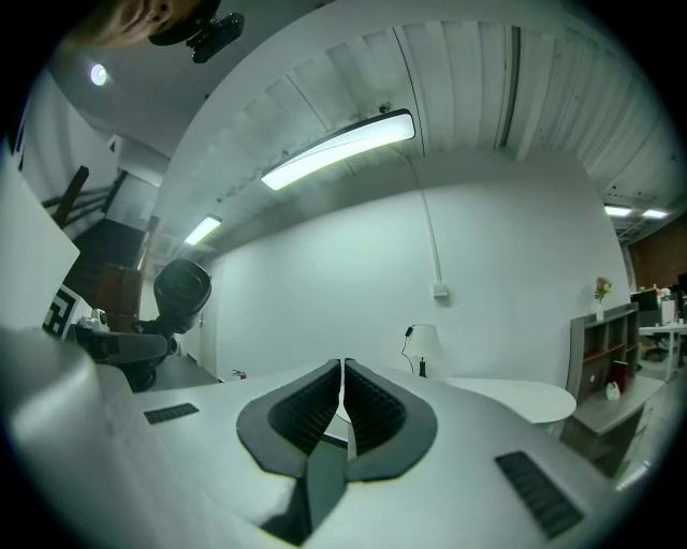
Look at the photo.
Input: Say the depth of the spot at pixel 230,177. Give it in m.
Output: 1.370 metres
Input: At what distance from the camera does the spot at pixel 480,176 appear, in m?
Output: 0.960 metres
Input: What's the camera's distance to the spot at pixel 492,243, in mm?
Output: 867 millimetres
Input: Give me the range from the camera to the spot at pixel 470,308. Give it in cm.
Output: 86.8 centimetres
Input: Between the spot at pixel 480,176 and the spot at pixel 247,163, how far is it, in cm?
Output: 208.1 centimetres
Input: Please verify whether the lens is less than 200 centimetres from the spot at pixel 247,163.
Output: yes
